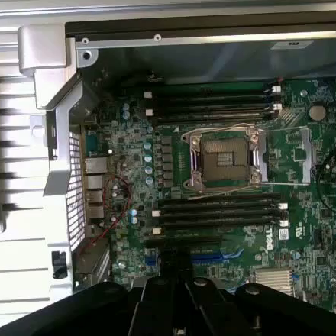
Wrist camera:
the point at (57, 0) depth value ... 14.2 in
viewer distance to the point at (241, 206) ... 14.3 in
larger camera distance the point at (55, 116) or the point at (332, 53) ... the point at (332, 53)
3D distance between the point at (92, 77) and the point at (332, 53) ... 8.3 in
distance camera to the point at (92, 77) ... 9.7 in
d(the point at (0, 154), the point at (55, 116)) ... 7.4 in
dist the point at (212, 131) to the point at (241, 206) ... 3.8 in
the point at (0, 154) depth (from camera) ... 14.2 in
